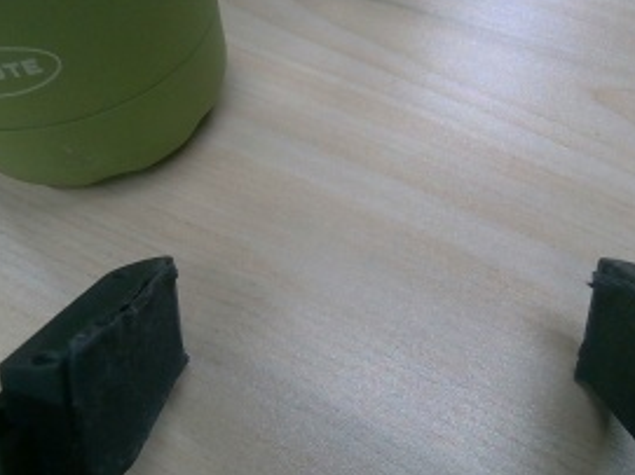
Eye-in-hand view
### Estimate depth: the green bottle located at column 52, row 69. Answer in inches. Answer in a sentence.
I'd say 3.5 inches.

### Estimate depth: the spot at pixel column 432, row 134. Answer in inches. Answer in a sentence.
I'd say 5.1 inches.

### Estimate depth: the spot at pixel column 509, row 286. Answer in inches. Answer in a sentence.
I'd say 4.2 inches.

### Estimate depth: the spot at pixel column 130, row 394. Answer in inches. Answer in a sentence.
I'd say 2.7 inches.

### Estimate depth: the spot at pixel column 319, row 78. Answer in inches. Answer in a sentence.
I'd say 5.5 inches.

